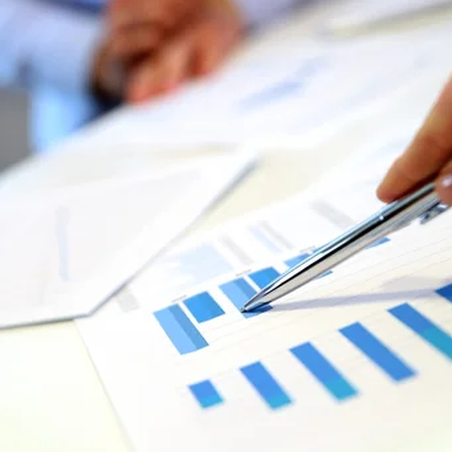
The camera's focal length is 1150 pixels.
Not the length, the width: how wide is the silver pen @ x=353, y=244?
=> 1.1 cm
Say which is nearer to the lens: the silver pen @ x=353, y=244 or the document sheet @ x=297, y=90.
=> the silver pen
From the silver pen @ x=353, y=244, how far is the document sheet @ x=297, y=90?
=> 30.8 cm
